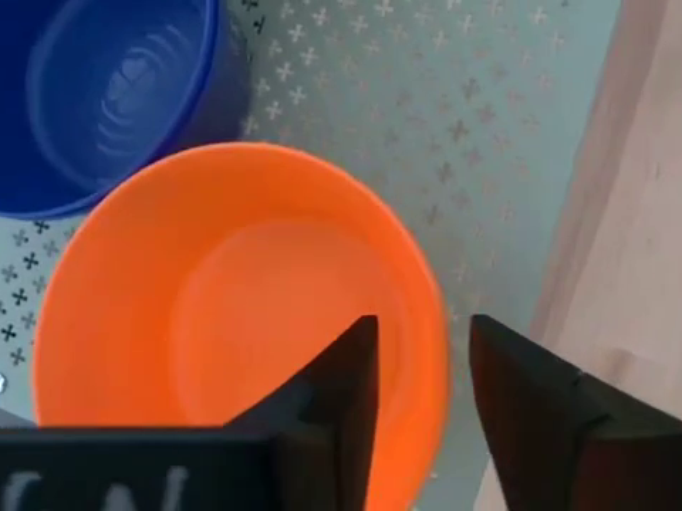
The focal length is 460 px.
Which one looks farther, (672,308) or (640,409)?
(672,308)

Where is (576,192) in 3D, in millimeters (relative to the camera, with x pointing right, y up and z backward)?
(152, 41, -284)

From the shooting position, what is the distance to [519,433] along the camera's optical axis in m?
0.073

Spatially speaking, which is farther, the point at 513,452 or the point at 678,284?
the point at 678,284

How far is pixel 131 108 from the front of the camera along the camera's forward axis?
20.0 cm

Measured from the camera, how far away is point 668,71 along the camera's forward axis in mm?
273

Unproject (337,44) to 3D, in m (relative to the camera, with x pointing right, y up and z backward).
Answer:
(-0.002, 0.153, -0.336)

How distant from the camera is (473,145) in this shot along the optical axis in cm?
30.4

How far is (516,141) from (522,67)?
51 mm

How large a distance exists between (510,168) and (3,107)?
0.868ft

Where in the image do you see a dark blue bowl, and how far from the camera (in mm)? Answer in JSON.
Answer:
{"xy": [77, 98], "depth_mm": 203}

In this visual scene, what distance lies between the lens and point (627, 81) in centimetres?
27.9

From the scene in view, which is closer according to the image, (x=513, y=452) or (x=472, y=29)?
(x=513, y=452)

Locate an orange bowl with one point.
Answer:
(235, 307)

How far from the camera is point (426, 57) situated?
317 millimetres

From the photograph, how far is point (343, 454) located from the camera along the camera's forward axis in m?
0.063

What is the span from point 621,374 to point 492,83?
208 millimetres

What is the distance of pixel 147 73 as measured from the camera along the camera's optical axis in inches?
7.81

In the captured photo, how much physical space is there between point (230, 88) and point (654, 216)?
26.0 centimetres
